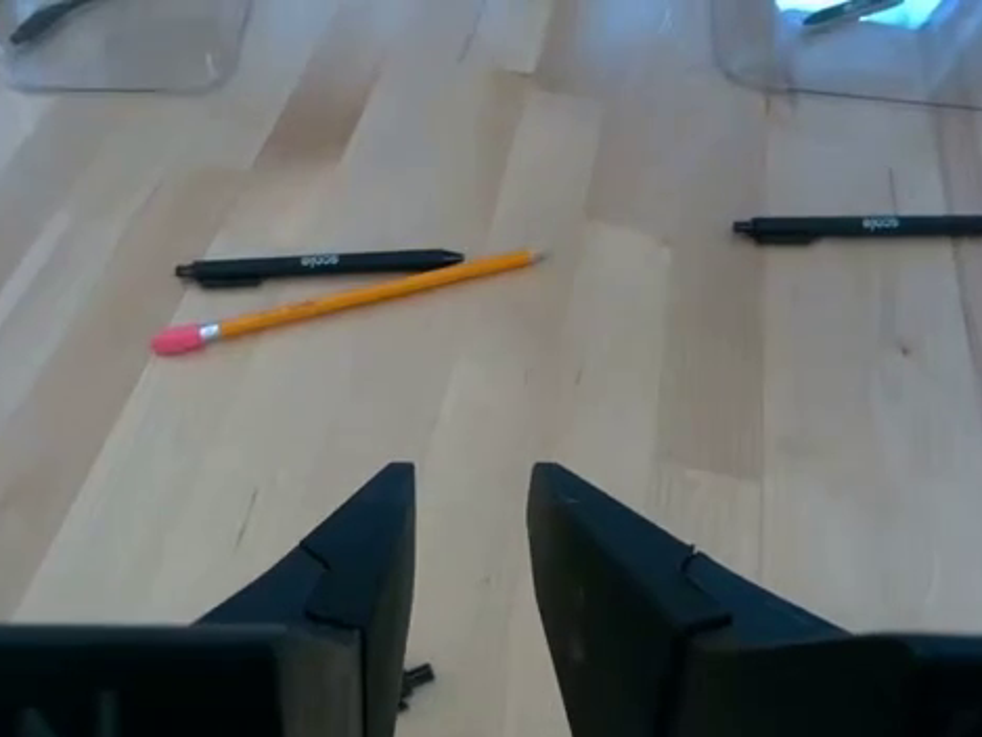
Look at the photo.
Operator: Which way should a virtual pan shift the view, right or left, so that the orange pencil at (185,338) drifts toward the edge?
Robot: right
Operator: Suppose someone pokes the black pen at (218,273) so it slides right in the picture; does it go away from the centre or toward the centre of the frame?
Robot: toward the centre
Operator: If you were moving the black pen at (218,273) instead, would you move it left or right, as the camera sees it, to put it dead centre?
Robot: right
